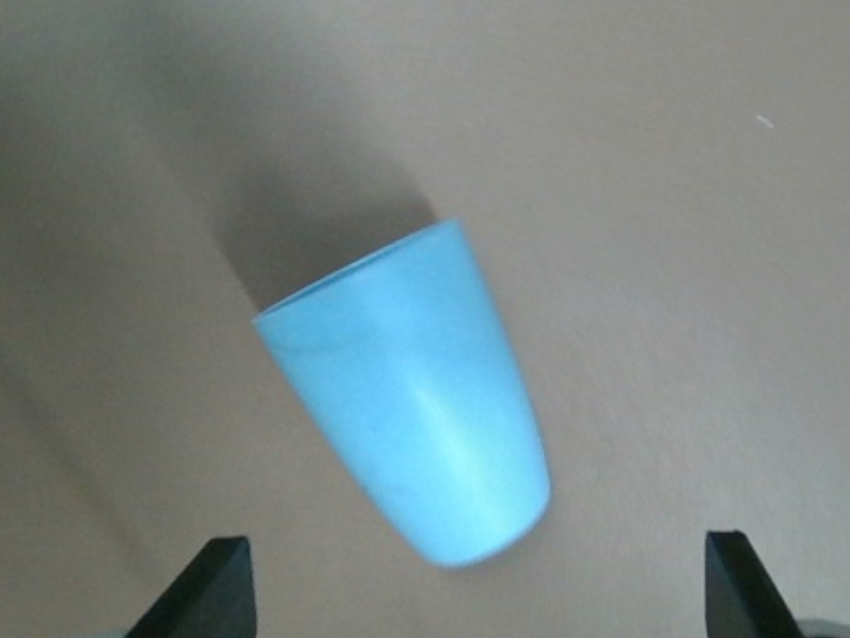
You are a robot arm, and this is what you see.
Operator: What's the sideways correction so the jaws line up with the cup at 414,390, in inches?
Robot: Left by 1.0 in
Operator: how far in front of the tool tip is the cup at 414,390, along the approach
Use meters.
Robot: ~0.086 m
